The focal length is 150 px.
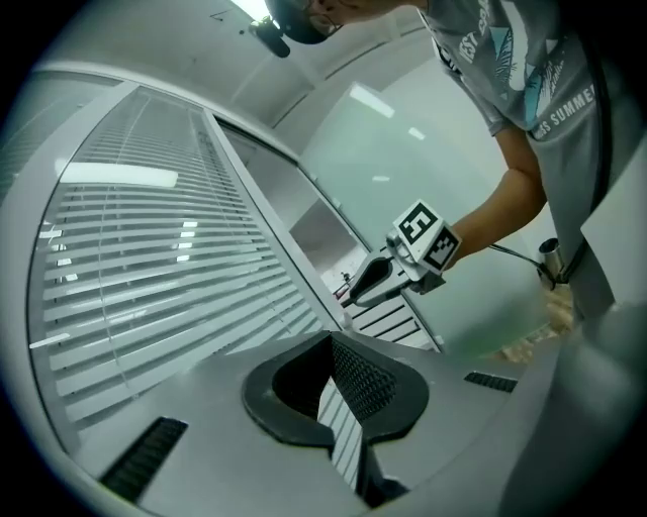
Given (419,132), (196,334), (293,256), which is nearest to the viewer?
(196,334)

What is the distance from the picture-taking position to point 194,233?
238 millimetres

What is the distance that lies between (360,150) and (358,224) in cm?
56.7

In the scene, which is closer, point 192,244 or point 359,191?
point 192,244

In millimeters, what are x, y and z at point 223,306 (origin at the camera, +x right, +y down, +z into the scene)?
(-165, 79, 214)

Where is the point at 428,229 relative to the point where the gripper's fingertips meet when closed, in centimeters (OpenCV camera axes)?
(12.6, -9.1, 6.6)

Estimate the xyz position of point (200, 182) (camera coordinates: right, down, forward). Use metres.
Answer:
(-0.322, -0.196, 0.304)

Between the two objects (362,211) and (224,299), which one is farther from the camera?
(362,211)

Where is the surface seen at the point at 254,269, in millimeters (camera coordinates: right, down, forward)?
(-149, 23, 300)

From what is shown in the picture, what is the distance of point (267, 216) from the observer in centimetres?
38.9

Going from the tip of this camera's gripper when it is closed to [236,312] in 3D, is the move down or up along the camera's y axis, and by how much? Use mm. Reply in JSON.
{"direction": "down", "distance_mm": 37}

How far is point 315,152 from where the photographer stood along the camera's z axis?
3.792ft

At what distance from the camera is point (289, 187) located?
152.2cm

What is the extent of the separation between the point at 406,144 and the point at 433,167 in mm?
232

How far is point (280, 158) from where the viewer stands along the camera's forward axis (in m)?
1.109

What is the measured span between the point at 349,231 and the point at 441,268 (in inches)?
41.41

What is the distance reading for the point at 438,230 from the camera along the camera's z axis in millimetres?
163

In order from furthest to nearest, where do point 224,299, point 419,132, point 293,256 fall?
point 419,132 > point 293,256 > point 224,299

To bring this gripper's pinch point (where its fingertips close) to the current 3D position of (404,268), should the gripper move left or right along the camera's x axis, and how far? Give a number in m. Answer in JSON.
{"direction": "right", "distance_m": 0.112}

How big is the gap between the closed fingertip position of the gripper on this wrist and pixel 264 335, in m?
0.187

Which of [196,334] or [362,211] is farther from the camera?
[362,211]

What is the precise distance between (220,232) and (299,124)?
7.001ft

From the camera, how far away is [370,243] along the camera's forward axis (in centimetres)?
116.8

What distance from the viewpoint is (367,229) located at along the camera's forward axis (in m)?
1.145

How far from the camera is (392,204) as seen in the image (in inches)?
39.42

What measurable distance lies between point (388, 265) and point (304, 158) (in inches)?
53.81

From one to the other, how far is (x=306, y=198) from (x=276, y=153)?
51.4 cm
